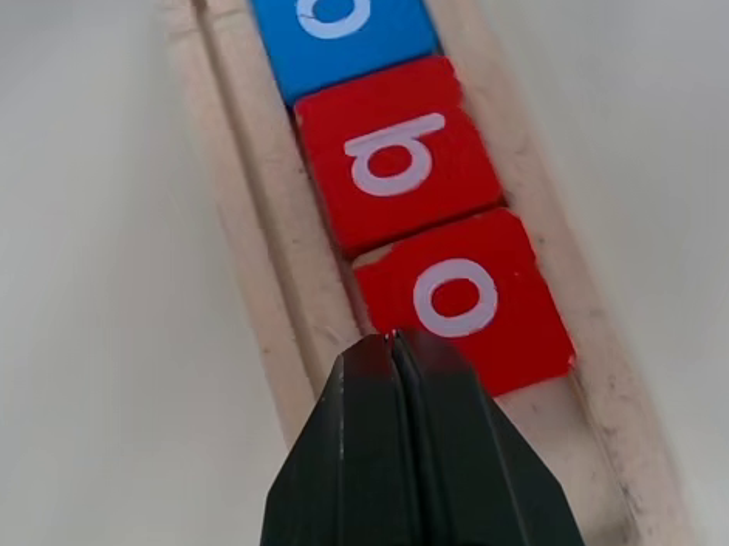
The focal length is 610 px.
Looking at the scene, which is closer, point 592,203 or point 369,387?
point 369,387

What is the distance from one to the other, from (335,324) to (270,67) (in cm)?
5.1

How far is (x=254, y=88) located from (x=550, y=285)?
0.066 meters

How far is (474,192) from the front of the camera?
0.107 meters

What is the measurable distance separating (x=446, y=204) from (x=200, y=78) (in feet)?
0.179

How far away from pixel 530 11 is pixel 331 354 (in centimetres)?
7.8

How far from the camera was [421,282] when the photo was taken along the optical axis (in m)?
0.103

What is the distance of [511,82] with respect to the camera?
118 mm

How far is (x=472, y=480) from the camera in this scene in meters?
0.060

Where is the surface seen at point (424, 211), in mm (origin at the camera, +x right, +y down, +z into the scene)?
(10, -11, 106)

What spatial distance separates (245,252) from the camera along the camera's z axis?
110 millimetres

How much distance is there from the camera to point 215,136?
0.116 meters

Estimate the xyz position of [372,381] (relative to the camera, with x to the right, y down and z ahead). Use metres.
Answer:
(0.001, 0.013, 0.071)

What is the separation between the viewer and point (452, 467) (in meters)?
0.061

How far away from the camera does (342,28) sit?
0.117 metres

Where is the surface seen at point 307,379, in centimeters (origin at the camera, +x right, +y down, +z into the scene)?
(-1.0, 1.8, 10.4)

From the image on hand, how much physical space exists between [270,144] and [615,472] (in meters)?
0.083

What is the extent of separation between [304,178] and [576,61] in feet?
0.190

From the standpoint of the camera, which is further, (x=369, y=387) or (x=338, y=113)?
(x=338, y=113)

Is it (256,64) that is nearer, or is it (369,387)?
(369,387)

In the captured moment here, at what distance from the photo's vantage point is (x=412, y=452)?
6.3cm
